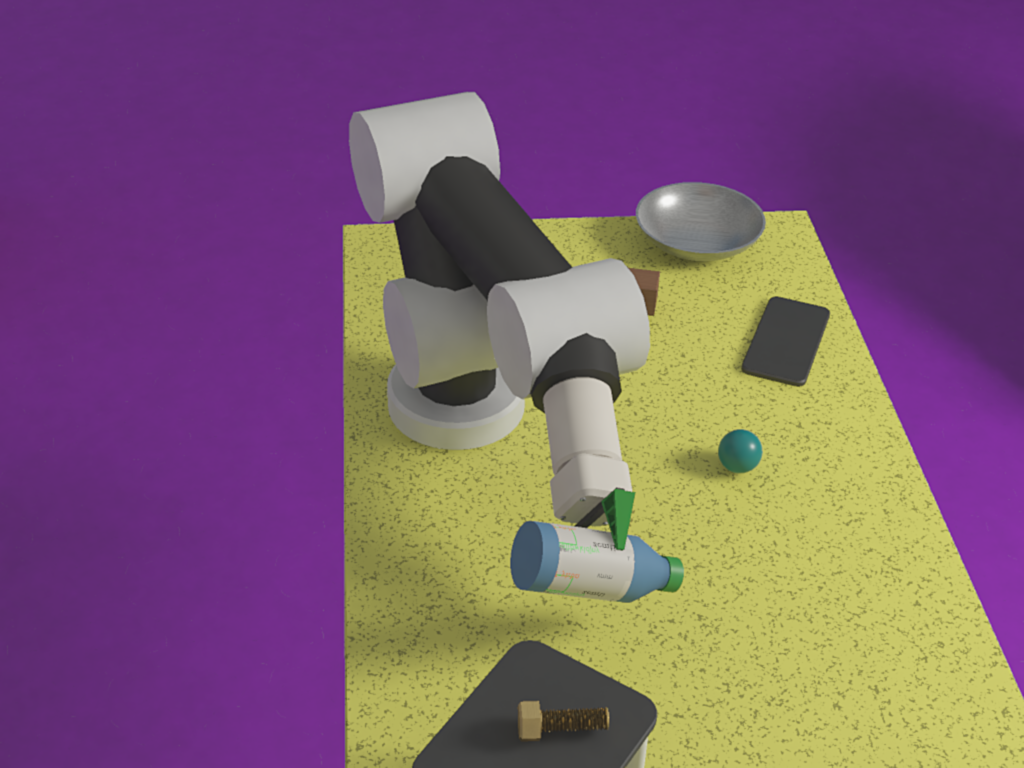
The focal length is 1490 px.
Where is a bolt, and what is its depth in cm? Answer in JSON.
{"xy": [557, 720], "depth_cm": 102.3}
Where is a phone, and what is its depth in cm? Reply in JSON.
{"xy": [786, 341], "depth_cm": 159.1}
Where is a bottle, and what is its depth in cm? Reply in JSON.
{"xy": [589, 564], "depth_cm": 118.0}
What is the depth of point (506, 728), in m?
1.038
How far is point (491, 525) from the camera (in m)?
1.378
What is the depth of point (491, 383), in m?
1.465
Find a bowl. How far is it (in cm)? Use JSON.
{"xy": [700, 221], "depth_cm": 177.6}
